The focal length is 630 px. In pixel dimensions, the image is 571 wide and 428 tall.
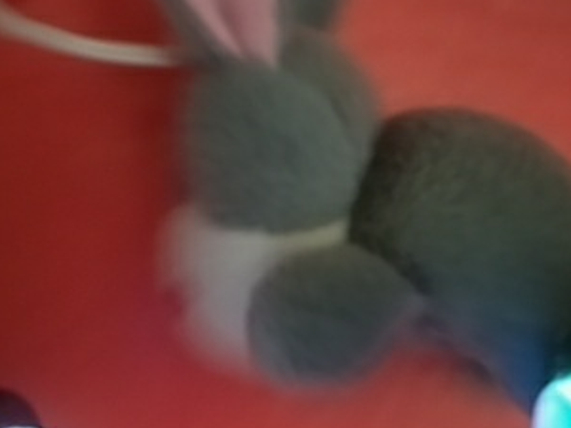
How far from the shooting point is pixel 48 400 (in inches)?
3.85

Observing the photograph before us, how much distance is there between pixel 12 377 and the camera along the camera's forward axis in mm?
97

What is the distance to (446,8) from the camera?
0.350 ft

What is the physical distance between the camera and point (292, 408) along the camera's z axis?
0.101 meters

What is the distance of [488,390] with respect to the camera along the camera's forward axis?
10.5 centimetres

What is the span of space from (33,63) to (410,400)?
82 mm

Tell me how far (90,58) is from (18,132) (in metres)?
0.016

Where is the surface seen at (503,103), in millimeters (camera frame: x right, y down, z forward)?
(37, -19, 107)

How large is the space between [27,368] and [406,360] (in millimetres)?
60

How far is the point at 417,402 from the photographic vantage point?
0.103 meters

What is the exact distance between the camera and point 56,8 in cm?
10.0

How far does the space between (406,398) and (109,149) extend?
63 millimetres

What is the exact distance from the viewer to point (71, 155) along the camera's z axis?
99 millimetres

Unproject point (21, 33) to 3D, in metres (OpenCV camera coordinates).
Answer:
(-0.042, -0.029, 0.099)

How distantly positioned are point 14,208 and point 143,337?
2.9cm

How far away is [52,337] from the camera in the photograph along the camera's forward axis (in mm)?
98

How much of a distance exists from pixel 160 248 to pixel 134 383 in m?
0.022

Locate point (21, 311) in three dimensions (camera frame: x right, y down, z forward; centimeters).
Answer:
(-4.1, 1.5, 9.8)
